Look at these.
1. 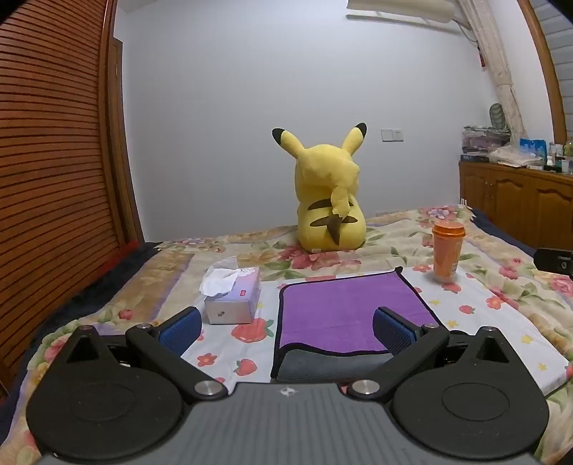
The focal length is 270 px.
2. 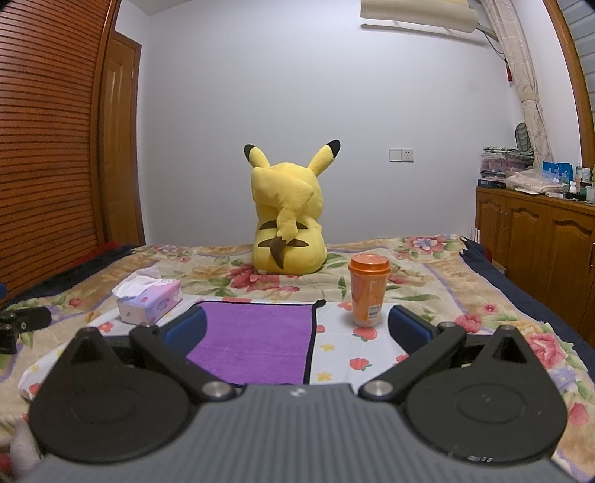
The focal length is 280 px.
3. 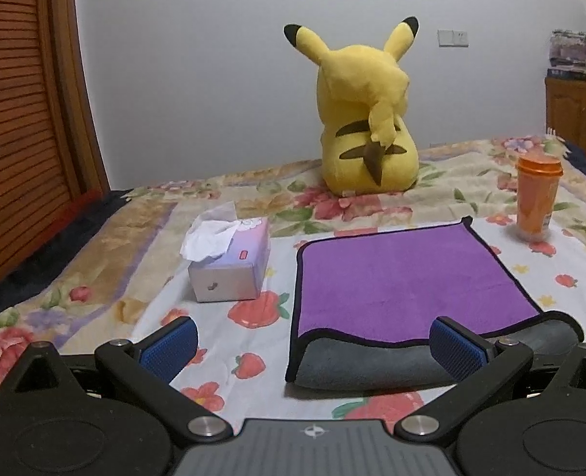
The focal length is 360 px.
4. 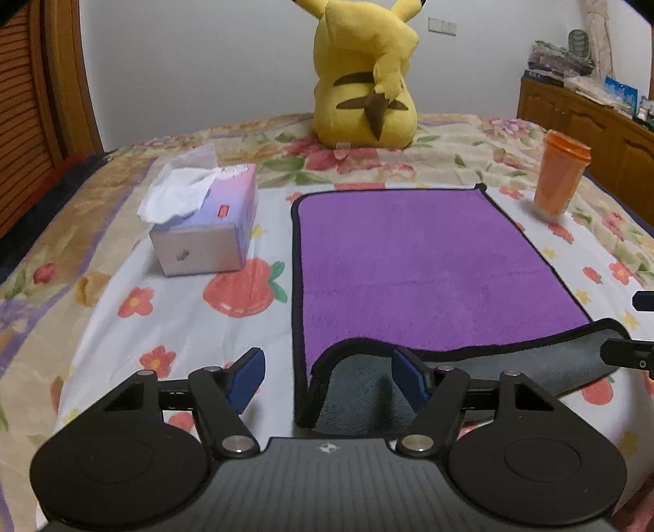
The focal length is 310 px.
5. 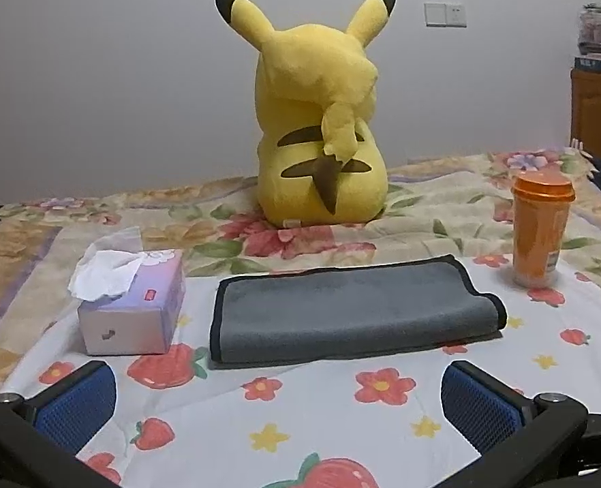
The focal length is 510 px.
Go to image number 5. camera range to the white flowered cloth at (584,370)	16.5 inches
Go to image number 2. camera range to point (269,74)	64.2 inches
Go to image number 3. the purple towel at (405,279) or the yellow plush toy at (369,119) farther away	The yellow plush toy
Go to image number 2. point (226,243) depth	77.1 inches
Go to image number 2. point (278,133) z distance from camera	68.5 inches
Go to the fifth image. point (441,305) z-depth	20.8 inches
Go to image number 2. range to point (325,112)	66.0 inches
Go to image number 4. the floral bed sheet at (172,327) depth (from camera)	9.3 inches
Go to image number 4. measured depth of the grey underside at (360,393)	6.3 inches
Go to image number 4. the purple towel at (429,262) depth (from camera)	11.6 inches
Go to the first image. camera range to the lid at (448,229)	20.0 inches
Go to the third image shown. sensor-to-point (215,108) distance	67.7 inches
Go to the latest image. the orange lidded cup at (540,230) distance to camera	22.1 inches
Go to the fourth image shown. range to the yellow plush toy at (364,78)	20.3 inches
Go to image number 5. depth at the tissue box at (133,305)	18.8 inches
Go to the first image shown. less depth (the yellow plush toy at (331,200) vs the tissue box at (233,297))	The tissue box
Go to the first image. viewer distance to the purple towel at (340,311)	19.6 inches
